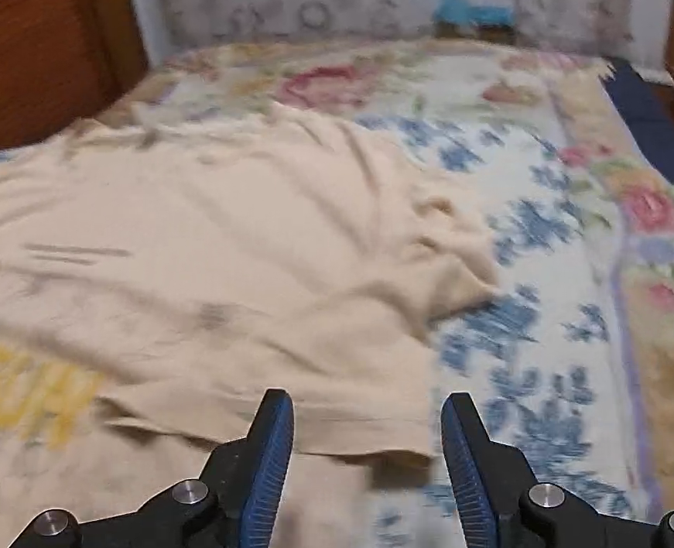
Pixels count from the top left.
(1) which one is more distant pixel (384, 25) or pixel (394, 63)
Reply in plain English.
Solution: Of pixel (384, 25) and pixel (394, 63), the one farther from the camera is pixel (384, 25).
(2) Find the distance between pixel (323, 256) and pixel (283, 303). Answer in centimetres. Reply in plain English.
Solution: The Euclidean distance from pixel (323, 256) to pixel (283, 303) measures 3.5 cm.
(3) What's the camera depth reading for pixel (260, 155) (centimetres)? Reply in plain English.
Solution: Looking through the camera, pixel (260, 155) is about 32.8 cm away.
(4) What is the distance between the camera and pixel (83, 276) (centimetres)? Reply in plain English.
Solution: The image puts pixel (83, 276) at a depth of 25.8 cm.
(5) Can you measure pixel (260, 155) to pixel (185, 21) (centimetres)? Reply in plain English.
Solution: From pixel (260, 155) to pixel (185, 21) it is 216.0 cm.
